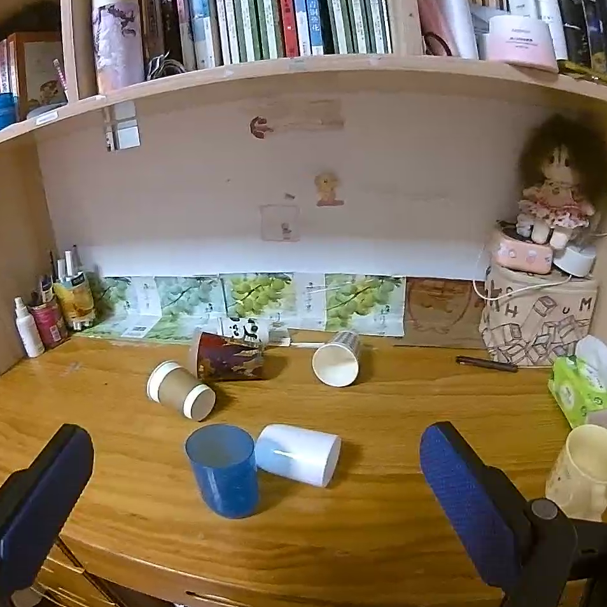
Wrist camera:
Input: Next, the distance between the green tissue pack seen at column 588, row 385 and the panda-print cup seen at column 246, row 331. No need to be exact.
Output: I'd say 55 cm.
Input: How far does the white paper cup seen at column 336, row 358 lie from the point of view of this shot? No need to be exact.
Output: Around 57 cm.
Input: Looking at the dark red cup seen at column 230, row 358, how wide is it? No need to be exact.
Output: Approximately 7 cm.
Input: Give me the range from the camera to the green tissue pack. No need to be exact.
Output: 39 cm, roughly.
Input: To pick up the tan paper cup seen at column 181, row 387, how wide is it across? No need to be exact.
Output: About 6 cm.
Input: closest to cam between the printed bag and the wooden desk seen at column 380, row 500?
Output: The wooden desk sits closer.
